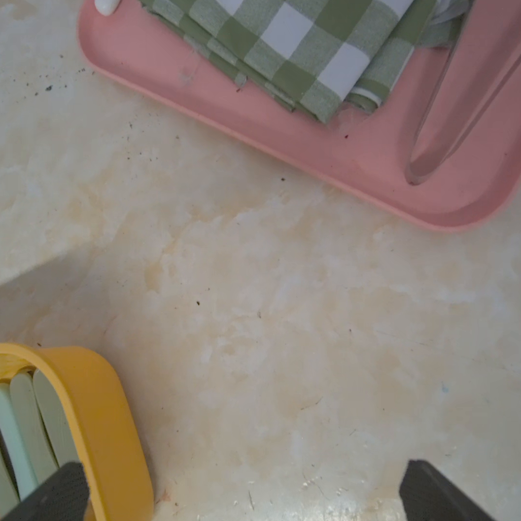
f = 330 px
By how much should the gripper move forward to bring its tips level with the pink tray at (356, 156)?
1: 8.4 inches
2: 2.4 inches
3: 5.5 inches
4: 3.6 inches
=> 3
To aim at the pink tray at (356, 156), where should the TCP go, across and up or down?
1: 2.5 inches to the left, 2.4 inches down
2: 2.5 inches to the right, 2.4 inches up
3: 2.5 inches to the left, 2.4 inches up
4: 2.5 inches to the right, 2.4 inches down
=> 2
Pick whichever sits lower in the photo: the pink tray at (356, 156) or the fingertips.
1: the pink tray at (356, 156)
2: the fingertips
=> 2
